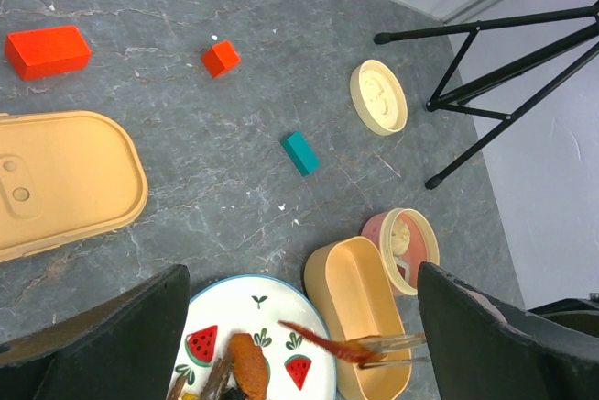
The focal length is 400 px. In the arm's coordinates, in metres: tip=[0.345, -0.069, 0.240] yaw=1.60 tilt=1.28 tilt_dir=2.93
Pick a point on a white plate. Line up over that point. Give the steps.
White plate: at (226, 306)
Going straight down, the gripper lands at: (125, 314)
Gap right in the image ≈ 0.087 m
Gap up in the image ≈ 0.010 m
Image right, in the arm's axes = (cos(yaw), sin(yaw)) = (cos(1.60), sin(1.60)) = (-0.029, 1.000)
Image up, in the arm's axes = (-sin(yaw), cos(yaw)) = (-1.000, -0.029)
Move = gap right * image right + gap up * image up = 0.087 * (-0.029, 1.000) + 0.010 * (-1.000, -0.029) = (-0.013, 0.087) m
Goal = tip + move = (0.345, -0.069) + (-0.013, 0.087) = (0.332, 0.018) m
Distance to move = sqrt((-0.013)^2 + 0.087^2) = 0.088 m
Lined up before moving (within 0.02 m)? 0.088 >= 0.02, so no
